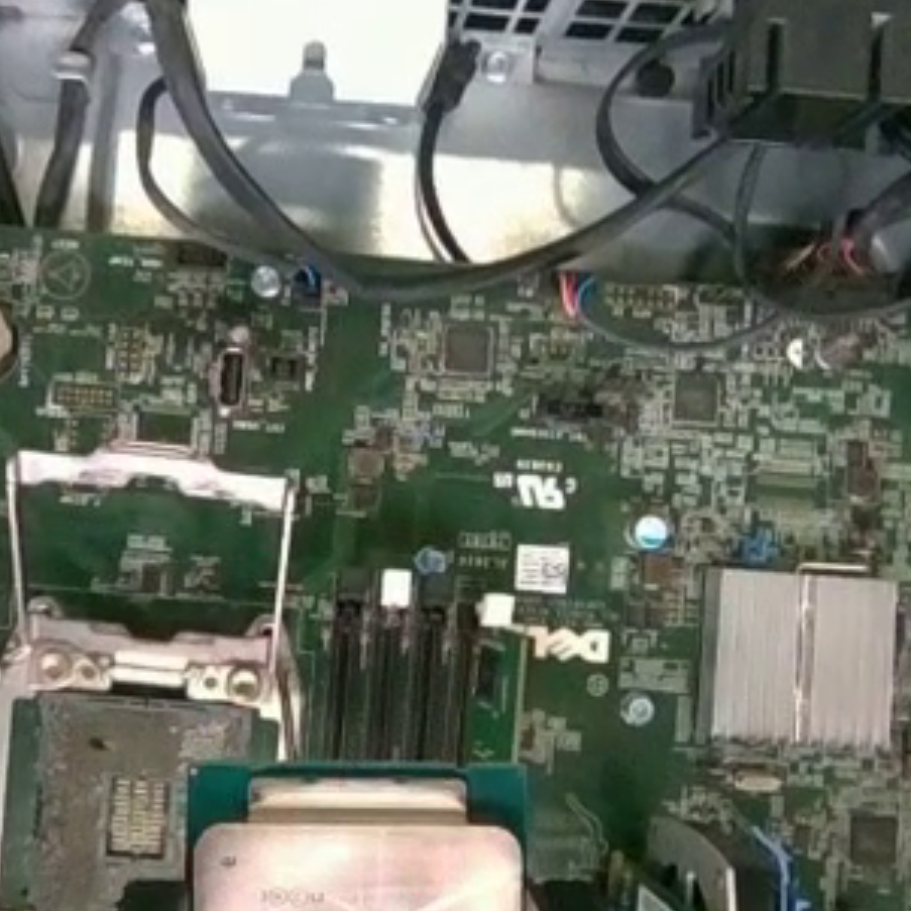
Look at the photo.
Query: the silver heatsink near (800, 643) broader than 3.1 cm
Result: yep
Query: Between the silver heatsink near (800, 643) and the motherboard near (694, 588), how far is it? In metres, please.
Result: about 0.027 m
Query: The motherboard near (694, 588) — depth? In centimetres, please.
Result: about 29.9 cm
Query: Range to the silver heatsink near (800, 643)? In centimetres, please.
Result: about 28.9 cm
